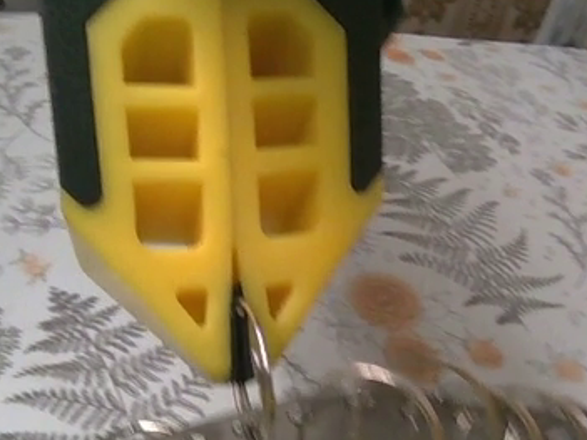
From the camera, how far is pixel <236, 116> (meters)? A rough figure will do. Approximately 0.10 meters.
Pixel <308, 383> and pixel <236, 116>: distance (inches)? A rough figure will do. ~8 inches
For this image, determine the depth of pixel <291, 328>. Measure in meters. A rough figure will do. 0.11 meters.
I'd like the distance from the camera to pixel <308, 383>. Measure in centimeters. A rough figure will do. About 28 centimeters from the camera.
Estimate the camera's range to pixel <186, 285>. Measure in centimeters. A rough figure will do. The camera is 10 centimeters from pixel <186, 285>.
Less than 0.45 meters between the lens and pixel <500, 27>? No
